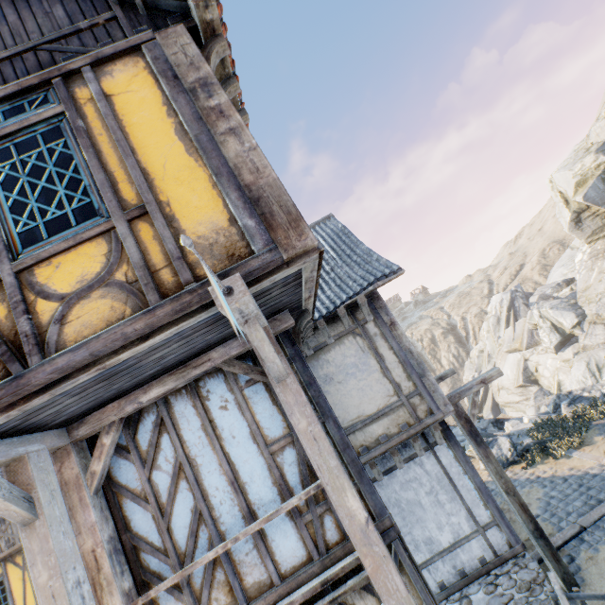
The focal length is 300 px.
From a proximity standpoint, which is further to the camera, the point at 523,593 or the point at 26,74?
the point at 523,593

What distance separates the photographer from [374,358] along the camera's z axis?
6.54m

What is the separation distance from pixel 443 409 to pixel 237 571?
15.2 ft

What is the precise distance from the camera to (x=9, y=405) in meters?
2.41

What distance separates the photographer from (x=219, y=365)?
155 inches

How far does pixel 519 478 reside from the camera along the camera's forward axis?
973cm

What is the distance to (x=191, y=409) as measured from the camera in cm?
410

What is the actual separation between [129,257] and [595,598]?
691 cm

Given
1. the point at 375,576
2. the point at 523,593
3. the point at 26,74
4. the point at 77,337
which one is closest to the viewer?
the point at 77,337

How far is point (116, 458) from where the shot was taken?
13.0 ft

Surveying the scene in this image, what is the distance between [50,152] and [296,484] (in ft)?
14.9

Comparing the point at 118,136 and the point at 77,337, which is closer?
the point at 77,337

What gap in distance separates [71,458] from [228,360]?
212 centimetres

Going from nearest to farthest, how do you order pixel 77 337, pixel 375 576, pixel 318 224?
1. pixel 77 337
2. pixel 375 576
3. pixel 318 224

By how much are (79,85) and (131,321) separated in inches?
105

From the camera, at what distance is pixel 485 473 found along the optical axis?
10992 millimetres

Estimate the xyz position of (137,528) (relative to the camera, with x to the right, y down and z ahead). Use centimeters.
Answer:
(-204, 280, 374)

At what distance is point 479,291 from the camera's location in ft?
201

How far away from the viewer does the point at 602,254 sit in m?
29.6

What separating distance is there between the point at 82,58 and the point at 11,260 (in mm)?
2256

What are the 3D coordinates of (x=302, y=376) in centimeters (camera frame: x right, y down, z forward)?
(1, 102, 417)

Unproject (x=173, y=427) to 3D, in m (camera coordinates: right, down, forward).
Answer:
(-1.71, 1.66, 4.00)

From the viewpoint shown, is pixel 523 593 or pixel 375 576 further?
pixel 523 593
